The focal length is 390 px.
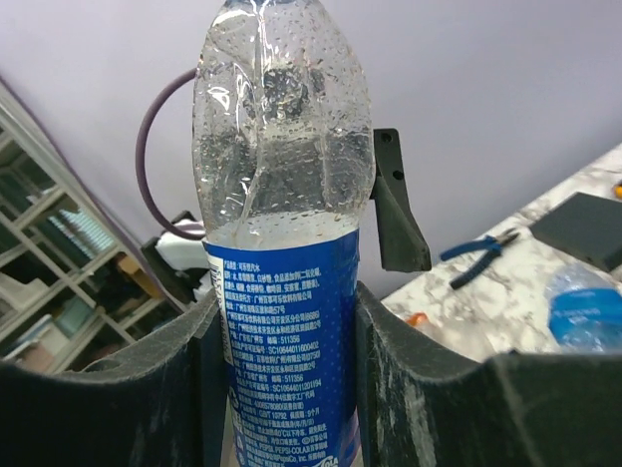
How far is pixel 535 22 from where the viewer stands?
2.261 ft

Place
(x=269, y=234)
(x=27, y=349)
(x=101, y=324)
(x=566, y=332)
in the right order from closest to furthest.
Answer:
(x=269, y=234) → (x=566, y=332) → (x=27, y=349) → (x=101, y=324)

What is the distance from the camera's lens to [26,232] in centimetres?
249.1

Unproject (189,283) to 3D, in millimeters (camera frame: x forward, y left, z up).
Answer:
(586, 182, -76)

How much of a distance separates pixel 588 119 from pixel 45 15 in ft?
3.255

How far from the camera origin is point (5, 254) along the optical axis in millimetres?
2449

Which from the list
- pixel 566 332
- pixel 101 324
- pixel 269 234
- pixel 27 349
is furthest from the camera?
pixel 101 324

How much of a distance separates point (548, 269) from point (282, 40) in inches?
23.94

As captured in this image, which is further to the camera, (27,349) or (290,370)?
(27,349)

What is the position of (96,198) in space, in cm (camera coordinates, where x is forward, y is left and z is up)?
(74.9, 41.4, 6.8)

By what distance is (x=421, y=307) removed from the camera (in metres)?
0.705

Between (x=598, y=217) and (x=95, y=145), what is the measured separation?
0.846 meters

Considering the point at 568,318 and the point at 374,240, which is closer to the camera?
the point at 568,318

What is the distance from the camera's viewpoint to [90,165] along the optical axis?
73.0 centimetres

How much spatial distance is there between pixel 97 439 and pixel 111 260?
2.677m

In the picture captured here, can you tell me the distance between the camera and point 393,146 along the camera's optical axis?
276 mm

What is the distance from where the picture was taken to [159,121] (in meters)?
0.708

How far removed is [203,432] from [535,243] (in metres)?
0.686

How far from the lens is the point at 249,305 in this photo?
109mm

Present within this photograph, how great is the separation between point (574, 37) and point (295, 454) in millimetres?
864

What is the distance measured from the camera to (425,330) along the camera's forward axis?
649mm

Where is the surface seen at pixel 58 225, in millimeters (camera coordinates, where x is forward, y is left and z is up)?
(2536, 1654, 55)
